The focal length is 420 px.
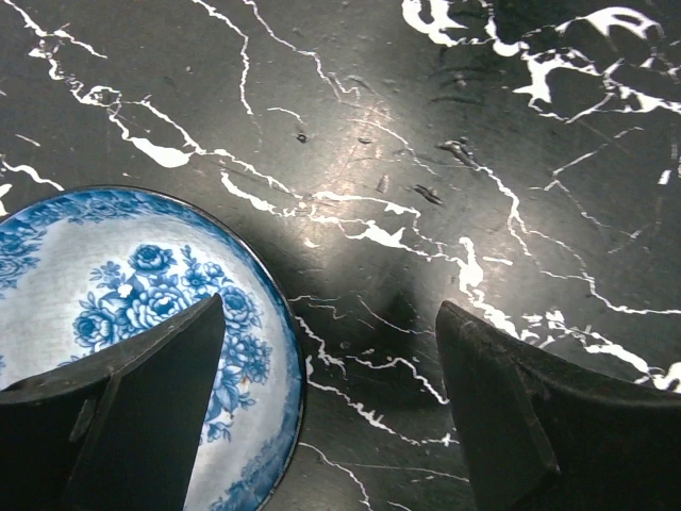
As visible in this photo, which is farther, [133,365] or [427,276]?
[427,276]

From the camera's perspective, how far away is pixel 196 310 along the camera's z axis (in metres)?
0.120

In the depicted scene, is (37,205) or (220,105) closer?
(37,205)

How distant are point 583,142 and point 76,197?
0.609 feet

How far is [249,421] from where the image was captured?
0.497 feet

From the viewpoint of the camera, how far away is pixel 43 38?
178mm

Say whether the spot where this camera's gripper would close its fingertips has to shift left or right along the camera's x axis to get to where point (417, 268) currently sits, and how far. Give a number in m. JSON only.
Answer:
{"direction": "right", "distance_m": 0.037}

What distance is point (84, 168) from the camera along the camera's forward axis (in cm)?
17.9

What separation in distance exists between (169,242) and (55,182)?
0.071 metres

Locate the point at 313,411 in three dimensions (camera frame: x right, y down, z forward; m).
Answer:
(-0.008, 0.065, 0.178)

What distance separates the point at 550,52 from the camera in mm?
167

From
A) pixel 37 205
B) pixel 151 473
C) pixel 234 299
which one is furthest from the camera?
pixel 234 299

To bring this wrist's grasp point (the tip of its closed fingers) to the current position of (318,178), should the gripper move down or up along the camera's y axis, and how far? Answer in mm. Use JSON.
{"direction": "up", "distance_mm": 52}

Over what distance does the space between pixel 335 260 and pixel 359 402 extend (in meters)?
0.061

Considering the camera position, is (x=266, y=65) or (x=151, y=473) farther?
(x=266, y=65)

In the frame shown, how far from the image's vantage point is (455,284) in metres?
0.172

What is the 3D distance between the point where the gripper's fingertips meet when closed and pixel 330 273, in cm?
2.9

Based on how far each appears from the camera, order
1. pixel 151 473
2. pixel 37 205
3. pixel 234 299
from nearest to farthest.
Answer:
pixel 151 473 → pixel 37 205 → pixel 234 299

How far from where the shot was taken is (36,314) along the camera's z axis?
0.496ft

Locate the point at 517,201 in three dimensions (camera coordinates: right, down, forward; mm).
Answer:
(76, -23, 170)

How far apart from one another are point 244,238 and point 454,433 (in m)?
0.114

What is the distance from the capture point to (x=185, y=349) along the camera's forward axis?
0.318ft

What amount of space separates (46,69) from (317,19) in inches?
4.70

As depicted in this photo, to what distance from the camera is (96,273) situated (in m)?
0.158

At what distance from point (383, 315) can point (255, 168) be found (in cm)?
8.1

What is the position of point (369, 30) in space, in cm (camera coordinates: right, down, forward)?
(1.5, -9.4, 17.0)

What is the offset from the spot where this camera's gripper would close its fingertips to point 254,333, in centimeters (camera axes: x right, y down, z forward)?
(-2.8, 1.0, 0.9)
